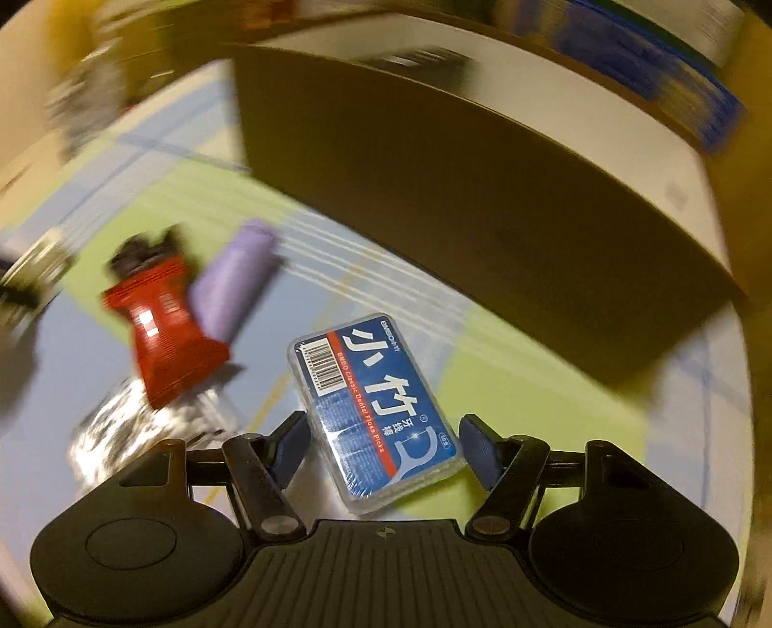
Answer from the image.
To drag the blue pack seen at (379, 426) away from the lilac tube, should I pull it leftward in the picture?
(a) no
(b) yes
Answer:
a
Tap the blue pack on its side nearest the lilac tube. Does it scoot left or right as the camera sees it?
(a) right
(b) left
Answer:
a
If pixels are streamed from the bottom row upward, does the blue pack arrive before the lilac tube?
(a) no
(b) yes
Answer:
b
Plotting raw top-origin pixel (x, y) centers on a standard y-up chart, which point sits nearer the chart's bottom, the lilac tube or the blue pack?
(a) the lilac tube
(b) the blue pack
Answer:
a
